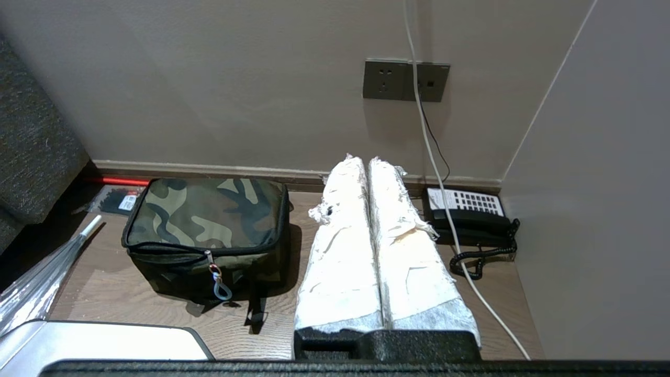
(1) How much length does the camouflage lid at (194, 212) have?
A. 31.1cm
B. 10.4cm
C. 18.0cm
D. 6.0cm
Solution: A. 31.1cm
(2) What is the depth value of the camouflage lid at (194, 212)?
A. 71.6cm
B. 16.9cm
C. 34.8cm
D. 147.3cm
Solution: A. 71.6cm
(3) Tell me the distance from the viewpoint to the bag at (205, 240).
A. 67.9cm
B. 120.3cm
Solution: A. 67.9cm
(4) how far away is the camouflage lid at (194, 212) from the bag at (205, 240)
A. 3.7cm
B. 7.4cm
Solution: B. 7.4cm
